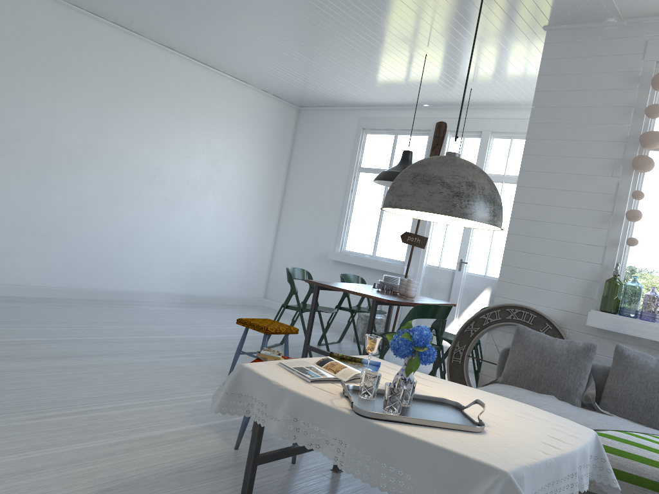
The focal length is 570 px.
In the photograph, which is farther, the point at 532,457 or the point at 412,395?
the point at 412,395

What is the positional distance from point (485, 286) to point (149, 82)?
549cm

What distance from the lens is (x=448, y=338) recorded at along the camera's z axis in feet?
20.3

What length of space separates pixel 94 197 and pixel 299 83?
3.45 meters

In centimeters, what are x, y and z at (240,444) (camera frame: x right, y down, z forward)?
(-57, 120, 366)

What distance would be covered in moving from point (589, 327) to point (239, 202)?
6.28 metres

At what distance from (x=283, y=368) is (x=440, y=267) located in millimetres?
5811

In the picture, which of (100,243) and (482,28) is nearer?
(482,28)

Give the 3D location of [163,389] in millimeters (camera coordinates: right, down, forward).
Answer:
(-1306, 1038, 4480)

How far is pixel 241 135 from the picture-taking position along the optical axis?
943 centimetres

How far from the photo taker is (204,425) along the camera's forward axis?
152 inches

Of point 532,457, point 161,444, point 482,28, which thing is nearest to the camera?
point 532,457

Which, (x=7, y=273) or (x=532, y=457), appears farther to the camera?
(x=7, y=273)

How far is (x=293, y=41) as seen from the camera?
6889mm

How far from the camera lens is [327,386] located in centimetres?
269

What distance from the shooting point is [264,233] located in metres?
10.2

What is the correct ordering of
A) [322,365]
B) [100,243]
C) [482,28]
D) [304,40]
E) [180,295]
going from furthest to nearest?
[180,295] → [100,243] → [304,40] → [482,28] → [322,365]

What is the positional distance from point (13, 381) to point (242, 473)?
1.96m

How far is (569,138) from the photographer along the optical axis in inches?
198

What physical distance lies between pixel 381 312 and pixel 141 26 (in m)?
4.87

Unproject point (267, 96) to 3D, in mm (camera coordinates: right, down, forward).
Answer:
(-1058, -2747, 9720)

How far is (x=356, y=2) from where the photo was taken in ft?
17.9

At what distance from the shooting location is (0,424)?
129 inches
